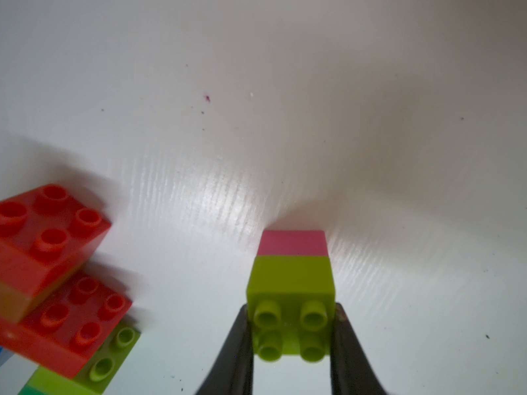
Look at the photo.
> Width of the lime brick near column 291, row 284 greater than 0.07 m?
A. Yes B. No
B. No
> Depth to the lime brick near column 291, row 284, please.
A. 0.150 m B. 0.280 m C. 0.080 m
C. 0.080 m
